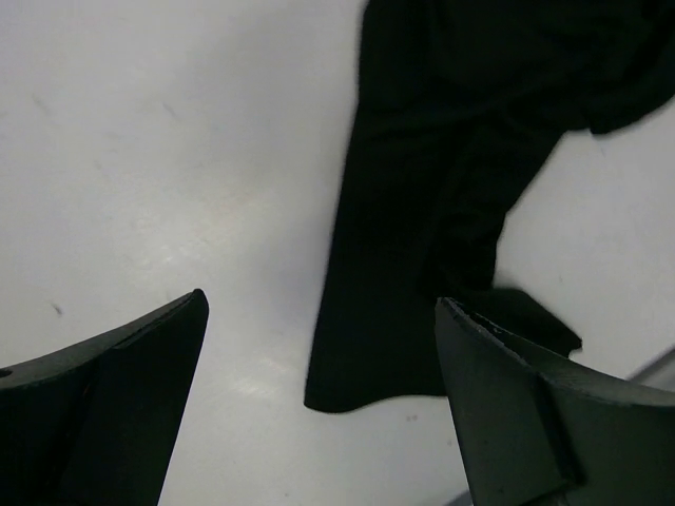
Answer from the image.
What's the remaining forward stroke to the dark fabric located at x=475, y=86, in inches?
8.1

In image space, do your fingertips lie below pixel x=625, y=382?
no

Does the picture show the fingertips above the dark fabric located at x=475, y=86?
no

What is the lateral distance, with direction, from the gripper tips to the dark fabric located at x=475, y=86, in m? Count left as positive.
-0.105

